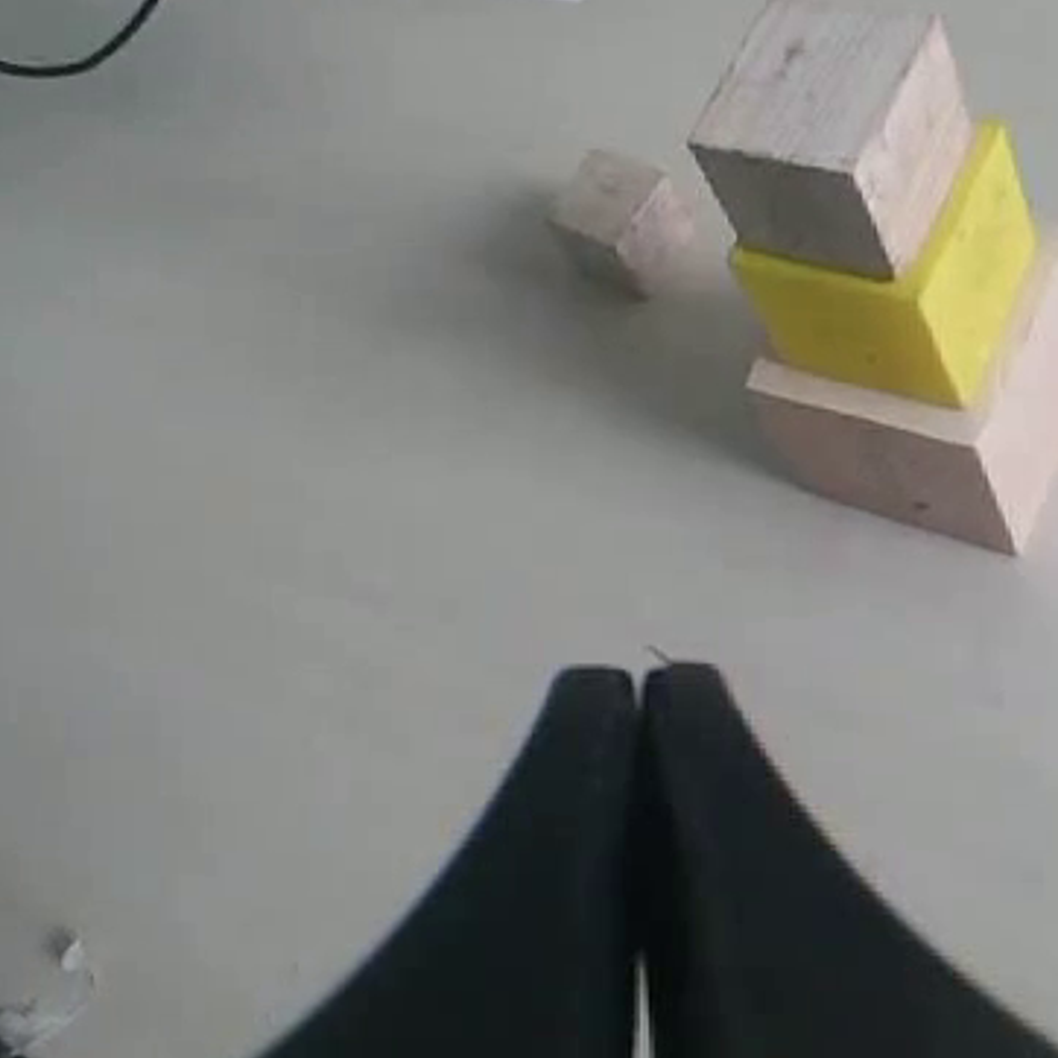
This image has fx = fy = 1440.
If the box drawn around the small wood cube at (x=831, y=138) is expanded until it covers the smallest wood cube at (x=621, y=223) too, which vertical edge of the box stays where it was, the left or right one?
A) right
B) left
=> A
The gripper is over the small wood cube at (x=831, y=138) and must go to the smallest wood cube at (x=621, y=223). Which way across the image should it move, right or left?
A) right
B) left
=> B
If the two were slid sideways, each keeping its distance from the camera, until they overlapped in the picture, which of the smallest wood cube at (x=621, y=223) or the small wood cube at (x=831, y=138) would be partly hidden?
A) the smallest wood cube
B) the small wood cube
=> A
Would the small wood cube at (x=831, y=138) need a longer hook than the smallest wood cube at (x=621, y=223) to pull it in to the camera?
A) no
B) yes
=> A
